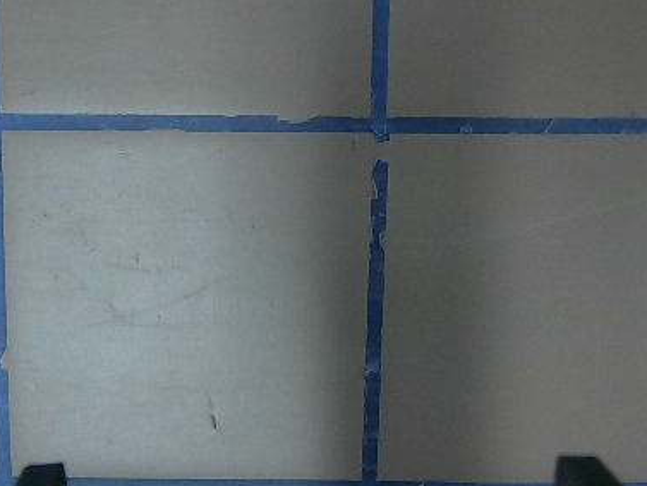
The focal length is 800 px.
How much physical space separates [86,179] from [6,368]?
0.442ft

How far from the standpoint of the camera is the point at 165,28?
469mm

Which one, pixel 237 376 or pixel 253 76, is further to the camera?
pixel 237 376

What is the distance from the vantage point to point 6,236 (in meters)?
0.485

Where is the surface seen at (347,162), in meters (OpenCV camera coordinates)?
(0.015, -0.050, 0.496)

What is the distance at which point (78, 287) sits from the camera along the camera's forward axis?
496 mm

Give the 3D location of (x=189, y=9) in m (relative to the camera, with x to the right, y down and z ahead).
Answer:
(-0.080, -0.141, 0.468)

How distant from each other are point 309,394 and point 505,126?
0.210m

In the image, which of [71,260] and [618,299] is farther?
[618,299]

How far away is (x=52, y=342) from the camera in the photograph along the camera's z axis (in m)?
0.502

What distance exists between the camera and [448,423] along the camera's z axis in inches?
21.12

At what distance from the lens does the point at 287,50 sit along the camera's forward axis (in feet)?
1.569

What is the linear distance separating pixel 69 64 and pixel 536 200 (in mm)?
301

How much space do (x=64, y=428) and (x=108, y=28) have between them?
0.258m

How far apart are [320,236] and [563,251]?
15.4cm

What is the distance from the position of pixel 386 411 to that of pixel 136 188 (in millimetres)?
216

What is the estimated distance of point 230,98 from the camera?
48.1 centimetres

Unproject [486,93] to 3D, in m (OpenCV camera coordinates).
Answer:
(0.099, -0.092, 0.495)

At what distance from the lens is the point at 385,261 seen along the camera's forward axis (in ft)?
1.675

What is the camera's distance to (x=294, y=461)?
0.532m
